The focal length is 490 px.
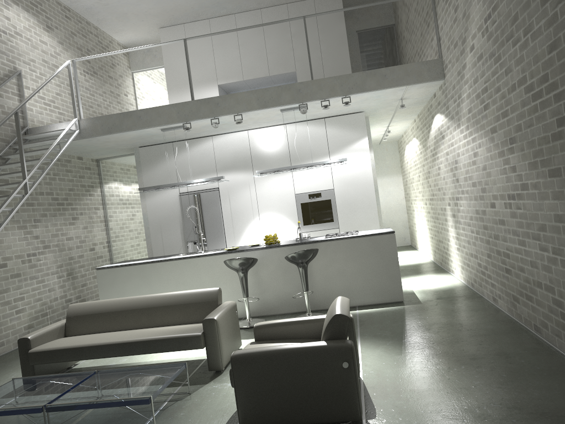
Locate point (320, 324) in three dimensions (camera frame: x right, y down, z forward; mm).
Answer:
(313, 921, 3992)

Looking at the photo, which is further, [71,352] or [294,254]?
[294,254]

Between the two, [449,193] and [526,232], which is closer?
[526,232]

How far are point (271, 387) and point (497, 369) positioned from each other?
1.86m

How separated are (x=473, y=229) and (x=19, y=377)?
5.44m

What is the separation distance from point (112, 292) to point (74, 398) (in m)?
3.71

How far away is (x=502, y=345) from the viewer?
4.38 metres

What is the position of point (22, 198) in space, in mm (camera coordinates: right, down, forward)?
(-3291, -171, 6189)

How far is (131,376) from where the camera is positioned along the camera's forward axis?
159 inches

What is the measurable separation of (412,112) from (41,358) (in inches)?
294

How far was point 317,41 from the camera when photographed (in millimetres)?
10760

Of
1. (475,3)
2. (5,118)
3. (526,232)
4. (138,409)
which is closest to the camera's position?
(138,409)

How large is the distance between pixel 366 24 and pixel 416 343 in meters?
8.73

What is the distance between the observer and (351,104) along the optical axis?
7.82 metres

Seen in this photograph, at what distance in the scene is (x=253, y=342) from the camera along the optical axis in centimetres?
401

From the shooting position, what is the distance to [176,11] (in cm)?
1053

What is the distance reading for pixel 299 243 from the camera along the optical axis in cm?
686

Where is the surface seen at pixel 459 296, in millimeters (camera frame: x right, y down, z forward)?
(2390, 1133, 6591)

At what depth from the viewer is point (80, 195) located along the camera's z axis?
9173 millimetres

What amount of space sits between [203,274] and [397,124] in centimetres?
589

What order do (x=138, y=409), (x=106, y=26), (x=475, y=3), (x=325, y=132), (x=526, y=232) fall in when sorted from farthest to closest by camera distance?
(x=106, y=26), (x=325, y=132), (x=475, y=3), (x=526, y=232), (x=138, y=409)

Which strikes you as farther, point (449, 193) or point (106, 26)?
point (106, 26)

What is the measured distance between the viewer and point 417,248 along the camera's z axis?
12601mm
